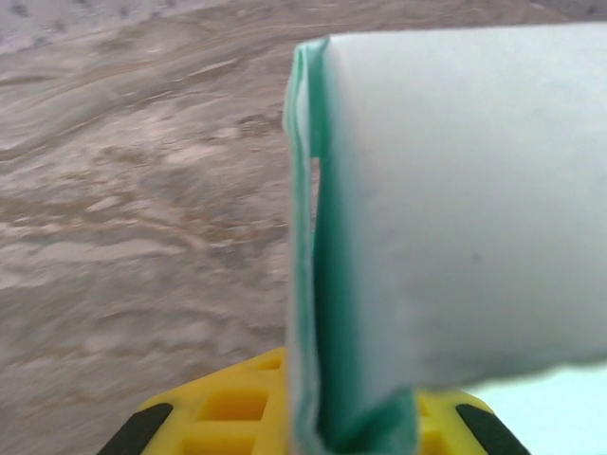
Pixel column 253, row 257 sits 20 cm from the camera.
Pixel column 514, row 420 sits 15 cm from the camera.
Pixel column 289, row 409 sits 6 cm from the camera.
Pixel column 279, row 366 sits 8 cm from the camera.
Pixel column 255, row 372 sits 8 cm from the camera.
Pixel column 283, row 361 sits 8 cm from the camera.
